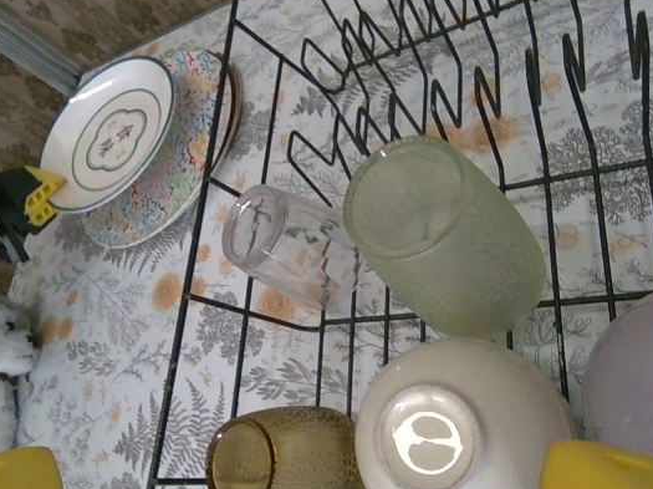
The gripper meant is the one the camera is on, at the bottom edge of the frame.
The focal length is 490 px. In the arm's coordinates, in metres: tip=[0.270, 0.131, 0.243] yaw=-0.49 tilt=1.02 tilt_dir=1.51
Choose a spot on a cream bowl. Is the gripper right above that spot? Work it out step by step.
Cream bowl: pixel (453, 451)
Where the gripper would land: (494, 487)
Error right in the image ≈ -0.014 m
Error up in the image ≈ 0.015 m
Image right, in the arm's axes = (cos(yaw), sin(yaw)) = (cos(-0.49), sin(-0.49)) = (0.882, -0.471)
Image up, in the arm's axes = (-sin(yaw), cos(yaw)) = (0.471, 0.882)
Move = error right · image right + error up · image up = -0.014 · (0.882, -0.471) + 0.015 · (0.471, 0.882) = (-0.005, 0.020) m
Target = tip + move = (0.270, 0.131) + (-0.005, 0.020) = (0.265, 0.151) m
Distance to move = √((-0.005)² + 0.020²) = 0.021 m
Lined up (within 0.02 m)? 0.021 ≥ 0.02, so no
